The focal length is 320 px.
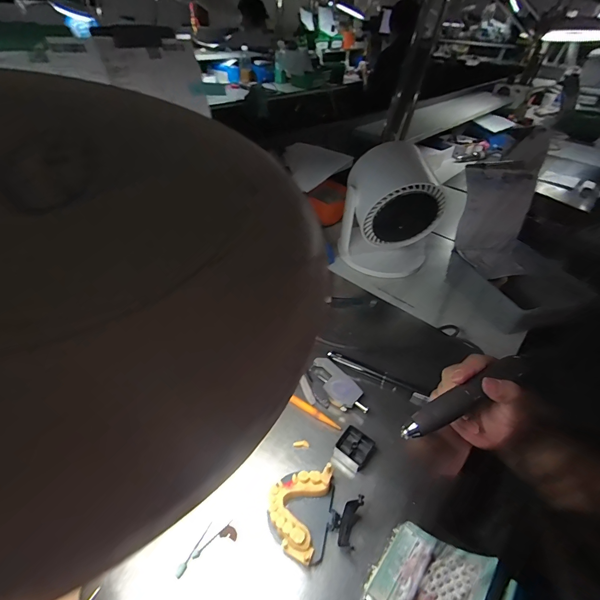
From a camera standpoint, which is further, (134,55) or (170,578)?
(134,55)

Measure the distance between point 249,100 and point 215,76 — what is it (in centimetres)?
44.8

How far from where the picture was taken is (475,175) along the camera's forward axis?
1.725 feet

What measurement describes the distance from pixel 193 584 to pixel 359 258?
0.511 metres

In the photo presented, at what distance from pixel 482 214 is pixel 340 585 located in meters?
0.560

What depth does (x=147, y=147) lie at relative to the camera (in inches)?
6.13

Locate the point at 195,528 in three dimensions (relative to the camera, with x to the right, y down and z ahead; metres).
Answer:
(-0.097, 0.213, 0.302)

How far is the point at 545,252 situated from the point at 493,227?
1.139 feet

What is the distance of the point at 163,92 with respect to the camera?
0.491 metres

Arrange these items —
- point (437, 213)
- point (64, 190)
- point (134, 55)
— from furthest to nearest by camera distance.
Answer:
point (437, 213) → point (134, 55) → point (64, 190)

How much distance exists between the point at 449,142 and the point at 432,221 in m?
0.815

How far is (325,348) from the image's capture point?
0.471 m

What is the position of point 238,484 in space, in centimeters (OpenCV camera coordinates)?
(-6.3, 18.9, 33.3)

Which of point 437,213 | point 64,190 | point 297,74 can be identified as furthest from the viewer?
point 297,74

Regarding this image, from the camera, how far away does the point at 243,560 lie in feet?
0.944

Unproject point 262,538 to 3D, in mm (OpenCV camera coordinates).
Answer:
(-35, 220, 299)

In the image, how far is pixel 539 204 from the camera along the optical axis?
741 mm

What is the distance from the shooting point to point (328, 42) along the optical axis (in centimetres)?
229.5

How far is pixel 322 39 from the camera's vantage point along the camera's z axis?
229.5 cm

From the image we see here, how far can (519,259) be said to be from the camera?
601 millimetres

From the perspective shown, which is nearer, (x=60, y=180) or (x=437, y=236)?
(x=60, y=180)

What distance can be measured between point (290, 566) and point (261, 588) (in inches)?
1.11

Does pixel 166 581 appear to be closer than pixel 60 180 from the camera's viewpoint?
No
